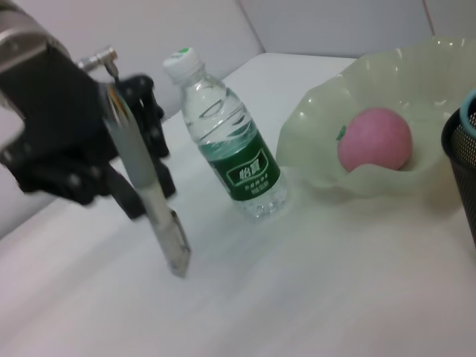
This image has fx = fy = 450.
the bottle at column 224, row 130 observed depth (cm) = 40.5
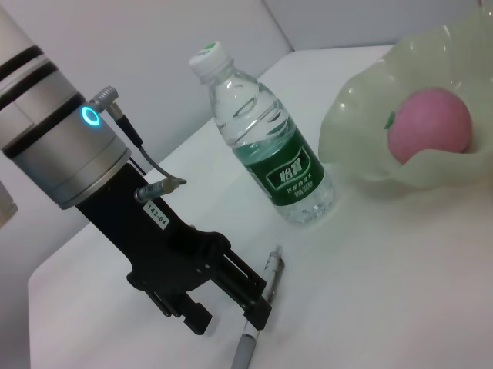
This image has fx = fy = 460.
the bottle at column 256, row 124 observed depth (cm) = 38.2
